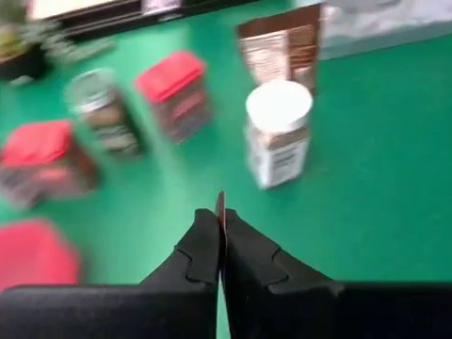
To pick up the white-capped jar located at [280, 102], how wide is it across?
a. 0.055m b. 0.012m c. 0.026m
a.
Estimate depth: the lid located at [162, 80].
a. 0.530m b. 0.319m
b.
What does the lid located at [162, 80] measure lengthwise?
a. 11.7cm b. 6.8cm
b.
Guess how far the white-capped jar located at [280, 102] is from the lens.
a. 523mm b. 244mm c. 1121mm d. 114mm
b.
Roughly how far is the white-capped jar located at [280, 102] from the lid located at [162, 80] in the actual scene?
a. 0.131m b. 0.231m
a.
